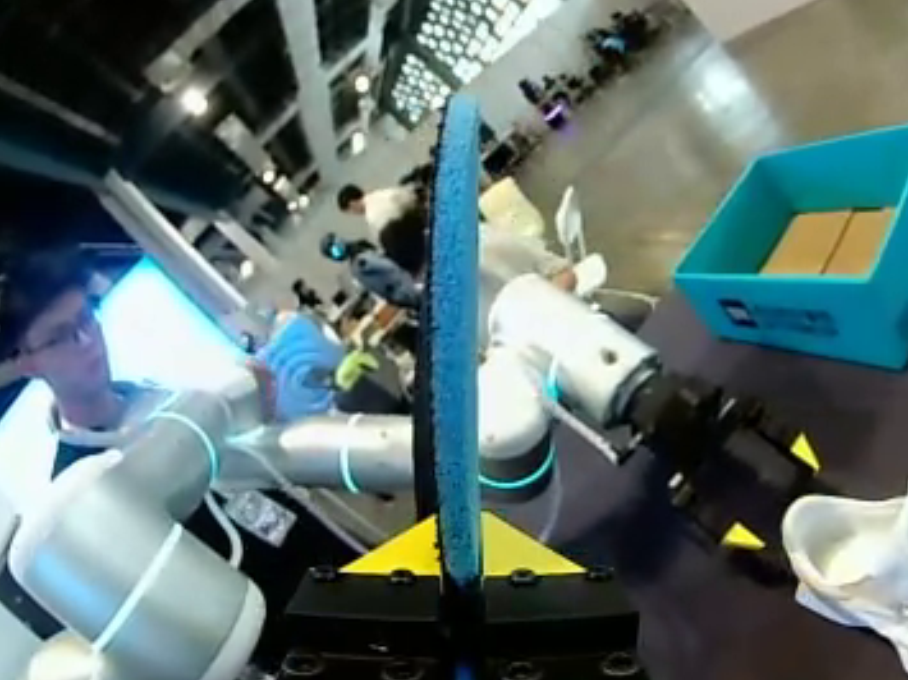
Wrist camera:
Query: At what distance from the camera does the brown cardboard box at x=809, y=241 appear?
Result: approximately 29.7 inches
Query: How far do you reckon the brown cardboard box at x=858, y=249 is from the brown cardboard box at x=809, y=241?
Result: approximately 4.4 inches
